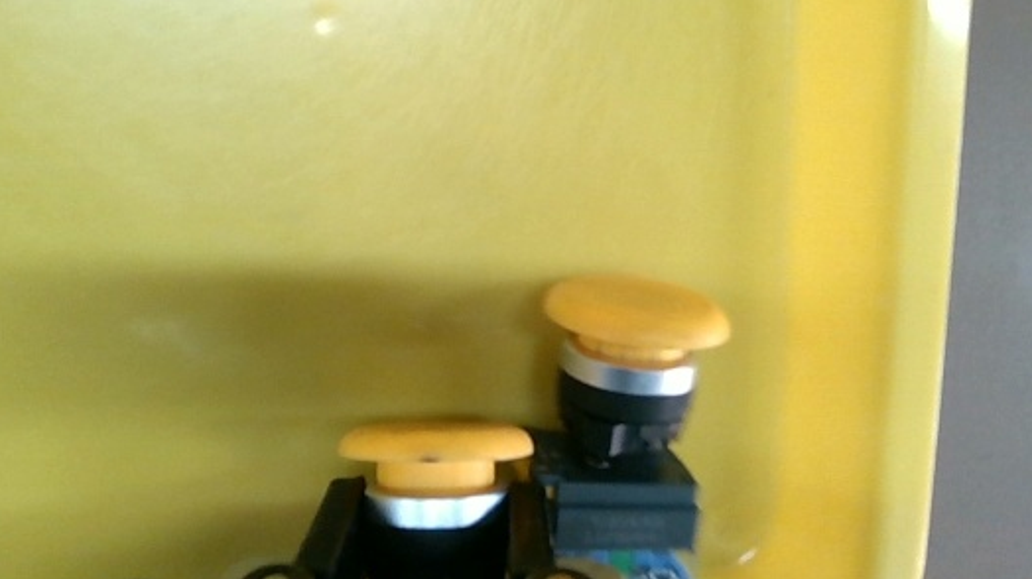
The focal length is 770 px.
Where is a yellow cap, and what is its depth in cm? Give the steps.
Pixel: (629, 320)
Endpoints: (543, 306), (728, 336)
Apparent span = sqrt((728 - 543)^2 + (336 - 306)^2) = 187 px
True span ≈ 4.0 cm
Depth = focal length * true span / apparent span = 770 * 4.0 / 187 = 16.5 cm
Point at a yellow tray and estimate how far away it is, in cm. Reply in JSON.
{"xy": [257, 81], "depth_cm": 17.6}
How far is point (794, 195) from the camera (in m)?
0.196
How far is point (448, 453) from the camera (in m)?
0.142
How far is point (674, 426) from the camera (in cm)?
16.6
